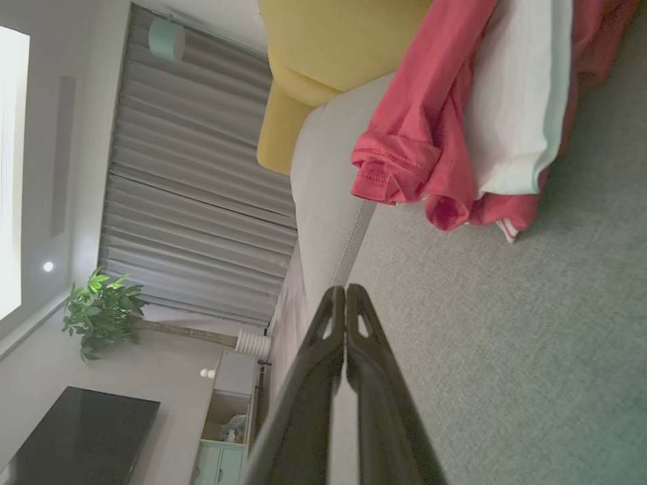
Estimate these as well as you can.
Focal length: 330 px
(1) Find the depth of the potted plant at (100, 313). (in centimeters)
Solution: 304.7 cm
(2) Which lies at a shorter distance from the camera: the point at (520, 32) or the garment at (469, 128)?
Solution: the point at (520, 32)
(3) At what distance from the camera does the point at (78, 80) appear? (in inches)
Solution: 125.2 in
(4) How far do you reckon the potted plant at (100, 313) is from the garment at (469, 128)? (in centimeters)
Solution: 363.0 cm
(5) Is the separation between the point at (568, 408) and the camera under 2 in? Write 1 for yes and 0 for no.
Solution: 0
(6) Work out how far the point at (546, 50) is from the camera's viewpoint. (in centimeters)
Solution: 13.2 cm
